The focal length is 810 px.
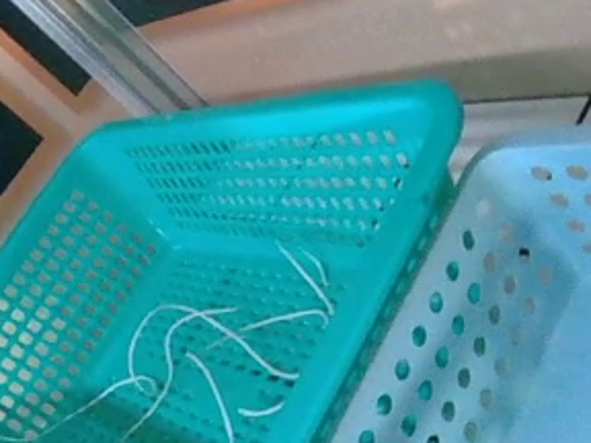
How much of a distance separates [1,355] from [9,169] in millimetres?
165

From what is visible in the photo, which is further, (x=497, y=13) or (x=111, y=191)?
(x=111, y=191)

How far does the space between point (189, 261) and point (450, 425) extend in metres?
0.296

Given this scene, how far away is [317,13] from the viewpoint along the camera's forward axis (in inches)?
19.92

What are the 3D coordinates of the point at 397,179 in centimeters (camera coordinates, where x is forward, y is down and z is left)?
(39.2, -2.0, -4.7)

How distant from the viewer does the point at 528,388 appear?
348 mm

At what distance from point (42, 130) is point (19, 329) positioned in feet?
0.589

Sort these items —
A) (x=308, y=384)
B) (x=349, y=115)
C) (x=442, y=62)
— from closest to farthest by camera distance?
1. (x=308, y=384)
2. (x=349, y=115)
3. (x=442, y=62)

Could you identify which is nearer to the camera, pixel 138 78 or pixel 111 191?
pixel 111 191

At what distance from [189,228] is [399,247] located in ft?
0.999

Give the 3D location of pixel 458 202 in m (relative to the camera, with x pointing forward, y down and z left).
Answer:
(0.324, -0.008, -0.062)

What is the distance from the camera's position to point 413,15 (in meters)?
0.462

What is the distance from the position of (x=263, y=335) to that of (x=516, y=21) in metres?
0.218

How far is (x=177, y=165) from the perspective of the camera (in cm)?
52.4

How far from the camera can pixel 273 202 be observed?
481 mm

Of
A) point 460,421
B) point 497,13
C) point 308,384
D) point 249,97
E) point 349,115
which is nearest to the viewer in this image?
point 308,384

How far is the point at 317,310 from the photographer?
46.4 cm

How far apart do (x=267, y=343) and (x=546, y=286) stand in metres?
0.173

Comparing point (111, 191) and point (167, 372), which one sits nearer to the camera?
point (167, 372)

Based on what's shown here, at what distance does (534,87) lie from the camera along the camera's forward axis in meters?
0.462

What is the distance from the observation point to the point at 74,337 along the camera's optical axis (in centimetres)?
56.8

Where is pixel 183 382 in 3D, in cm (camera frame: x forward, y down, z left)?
(49.6, 9.9, 7.0)

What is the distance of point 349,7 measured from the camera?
1.586 ft
